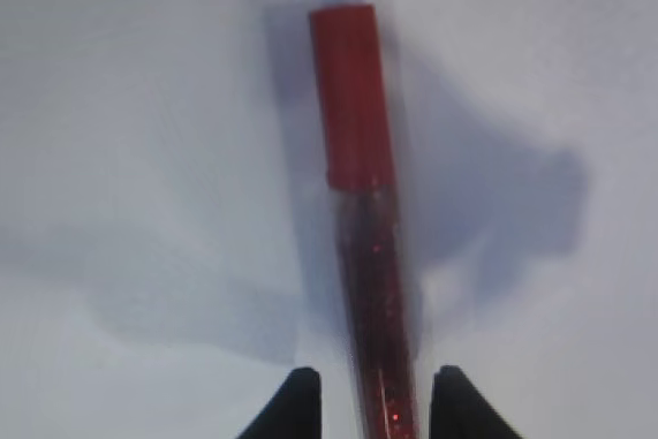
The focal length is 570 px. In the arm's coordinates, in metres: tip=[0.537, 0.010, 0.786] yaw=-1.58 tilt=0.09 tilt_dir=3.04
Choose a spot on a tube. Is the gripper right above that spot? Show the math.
Tube: pixel (363, 264)
Where the gripper would land: (377, 364)
Gap right in the picture ~ -0.003 m
Gap up in the picture ~ 0.025 m
Picture right, in the arm's axes = (cos(yaw), sin(yaw)) = (cos(-1.58), sin(-1.58)) = (-0.009, -1.000)
Picture up, in the arm's axes = (-sin(yaw), cos(yaw)) = (1.000, -0.009)
Move = gap right * picture right + gap up * picture up = -0.003 * (-0.009, -1.000) + 0.025 * (1.000, -0.009) = (0.025, 0.003) m
Goal = tip + move = (0.537, 0.010) + (0.025, 0.003) = (0.562, 0.013) m
Length of the move = sqrt(0.025**2 + 0.003**2) = 0.025 m
Lined up (within 0.02 m)? 0.025 >= 0.02, so no
